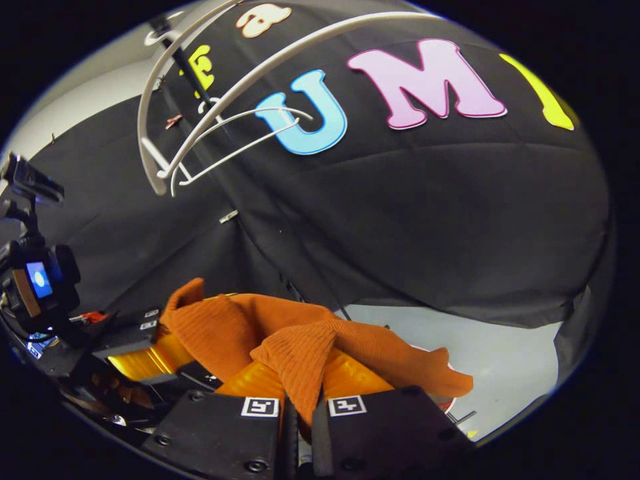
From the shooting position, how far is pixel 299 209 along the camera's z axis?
88.5 centimetres

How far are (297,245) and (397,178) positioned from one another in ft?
2.138

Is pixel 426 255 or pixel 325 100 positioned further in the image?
pixel 426 255

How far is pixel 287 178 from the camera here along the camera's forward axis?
796 mm

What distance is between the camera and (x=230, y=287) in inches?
40.85

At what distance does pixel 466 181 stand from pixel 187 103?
1.214 metres

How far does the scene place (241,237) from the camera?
3.479 ft

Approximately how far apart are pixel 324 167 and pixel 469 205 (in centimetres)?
48.4

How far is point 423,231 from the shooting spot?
0.659m

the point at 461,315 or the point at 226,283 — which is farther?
the point at 226,283

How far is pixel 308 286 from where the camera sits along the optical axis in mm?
1189

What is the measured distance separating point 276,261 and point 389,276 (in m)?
0.593

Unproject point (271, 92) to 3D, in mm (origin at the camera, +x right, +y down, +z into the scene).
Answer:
(-149, -572, 541)

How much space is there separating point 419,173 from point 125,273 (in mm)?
1276

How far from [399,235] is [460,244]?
22.7cm

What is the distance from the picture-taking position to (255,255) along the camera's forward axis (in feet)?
3.651

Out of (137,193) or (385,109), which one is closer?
(385,109)

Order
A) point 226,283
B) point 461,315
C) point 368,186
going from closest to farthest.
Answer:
point 368,186 → point 461,315 → point 226,283

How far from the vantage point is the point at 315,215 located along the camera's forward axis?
86.5 centimetres

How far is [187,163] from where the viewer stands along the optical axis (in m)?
0.854

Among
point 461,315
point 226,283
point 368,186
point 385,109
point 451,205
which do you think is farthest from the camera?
point 226,283

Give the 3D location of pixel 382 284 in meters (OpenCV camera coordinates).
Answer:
(0.326, 0.256, 1.045)

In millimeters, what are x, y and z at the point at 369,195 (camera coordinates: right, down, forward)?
(163, -167, 673)
